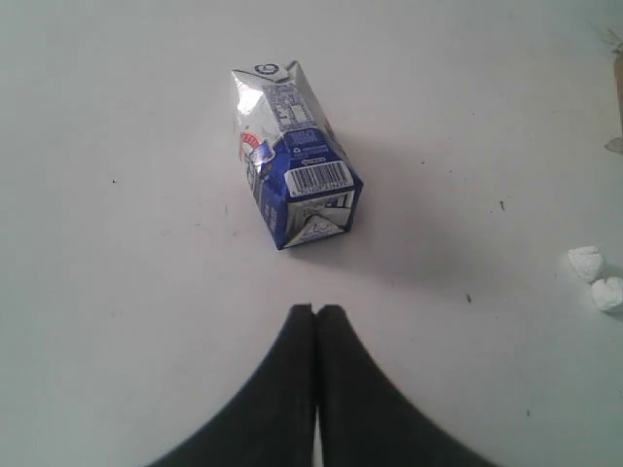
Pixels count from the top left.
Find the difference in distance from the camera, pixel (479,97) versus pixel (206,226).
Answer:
11.2 centimetres
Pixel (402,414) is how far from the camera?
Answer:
7.1 centimetres
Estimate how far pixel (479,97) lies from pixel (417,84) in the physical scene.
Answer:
4.9 centimetres
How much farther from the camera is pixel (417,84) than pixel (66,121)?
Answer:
7.7 centimetres
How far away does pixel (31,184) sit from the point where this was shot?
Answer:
26.1 centimetres
